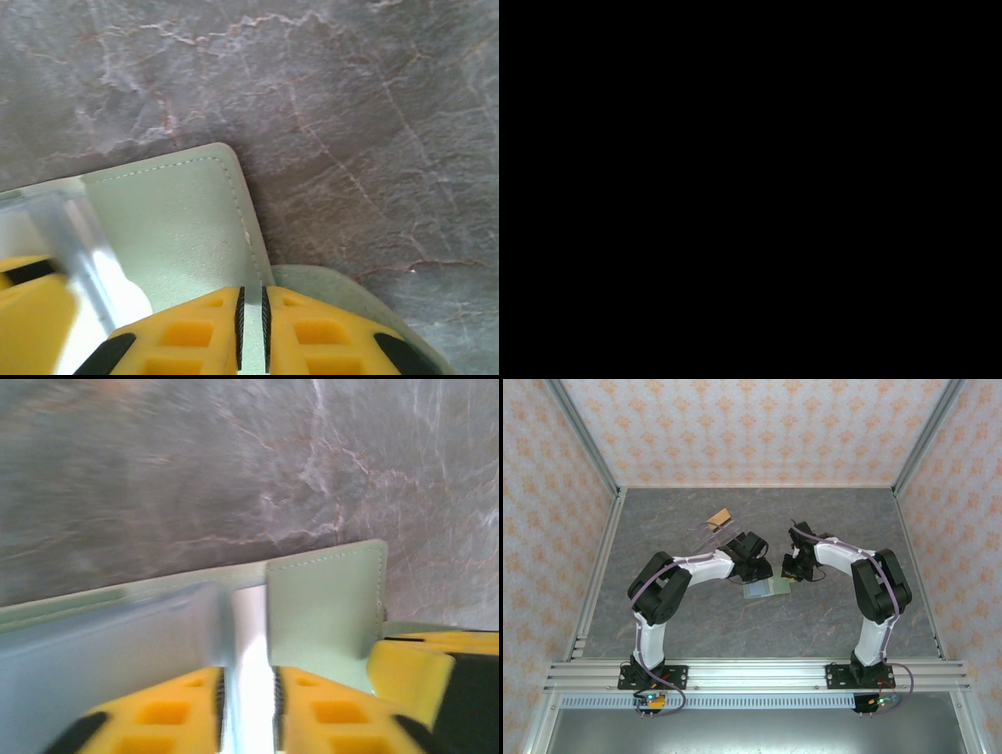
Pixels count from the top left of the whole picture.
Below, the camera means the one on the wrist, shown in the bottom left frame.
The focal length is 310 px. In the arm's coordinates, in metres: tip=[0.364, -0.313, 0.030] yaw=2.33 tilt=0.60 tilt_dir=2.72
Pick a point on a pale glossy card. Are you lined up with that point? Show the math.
Pale glossy card: at (247, 613)
Spot straight below the gripper: (230, 663)
Gap right in the picture ≈ 0.007 m
Gap up in the picture ≈ 0.016 m
Picture right, in the arm's axes = (cos(yaw), sin(yaw)) = (cos(2.33), sin(2.33)) = (-0.688, 0.725)
Picture up, in the arm's axes = (-sin(yaw), cos(yaw)) = (-0.725, -0.688)
Move = gap right × picture right + gap up × picture up = 0.007 × (-0.688, 0.725) + 0.016 × (-0.725, -0.688) = (-0.016, -0.006) m
New position = tip + move = (0.364, -0.313) + (-0.016, -0.006) = (0.348, -0.319) m
Length of the move = √((-0.016)² + (-0.006)²) = 0.017 m
Lined up (within 0.02 m)? 0.017 < 0.02, so yes
